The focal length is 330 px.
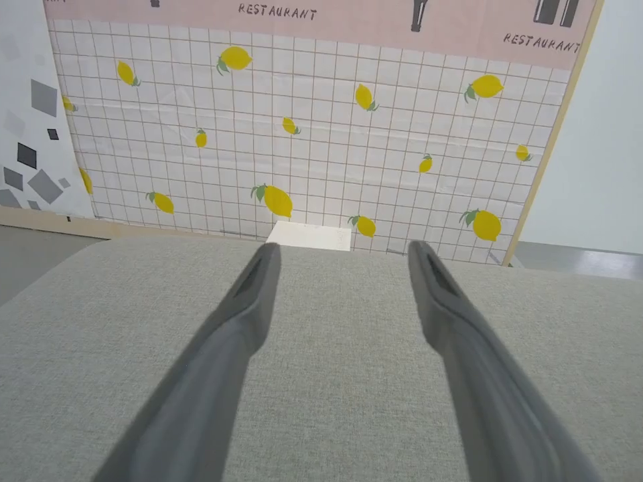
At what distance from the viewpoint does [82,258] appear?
0.408 m

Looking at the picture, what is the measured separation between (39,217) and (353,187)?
1009 millimetres

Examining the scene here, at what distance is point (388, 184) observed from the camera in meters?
0.877

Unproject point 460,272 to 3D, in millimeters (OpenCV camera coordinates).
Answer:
(173, 39, 410)

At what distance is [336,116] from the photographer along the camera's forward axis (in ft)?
2.637

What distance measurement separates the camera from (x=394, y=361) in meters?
0.271

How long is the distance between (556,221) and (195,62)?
1.182m

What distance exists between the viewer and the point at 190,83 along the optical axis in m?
0.797

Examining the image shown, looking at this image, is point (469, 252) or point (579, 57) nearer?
point (579, 57)

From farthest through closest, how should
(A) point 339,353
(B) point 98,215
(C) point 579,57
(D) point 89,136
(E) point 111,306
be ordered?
(B) point 98,215
(D) point 89,136
(C) point 579,57
(E) point 111,306
(A) point 339,353

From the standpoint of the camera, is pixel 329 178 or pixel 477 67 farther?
pixel 329 178

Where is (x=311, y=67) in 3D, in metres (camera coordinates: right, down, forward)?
(-0.026, -0.407, 0.756)

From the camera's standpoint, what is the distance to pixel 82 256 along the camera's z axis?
41.1 cm

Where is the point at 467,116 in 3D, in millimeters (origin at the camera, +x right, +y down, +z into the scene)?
(349, -301, 772)

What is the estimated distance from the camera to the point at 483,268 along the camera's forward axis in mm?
425

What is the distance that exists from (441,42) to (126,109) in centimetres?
79.1

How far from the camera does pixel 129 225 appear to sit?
40.62 inches

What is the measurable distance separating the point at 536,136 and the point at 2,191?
1551mm

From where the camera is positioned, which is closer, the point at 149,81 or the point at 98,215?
the point at 149,81

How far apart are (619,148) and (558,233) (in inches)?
12.30

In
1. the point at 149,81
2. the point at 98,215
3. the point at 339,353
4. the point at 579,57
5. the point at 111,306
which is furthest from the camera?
the point at 98,215

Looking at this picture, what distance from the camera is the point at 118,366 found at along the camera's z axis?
10.20 inches

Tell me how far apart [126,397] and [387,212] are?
0.777m
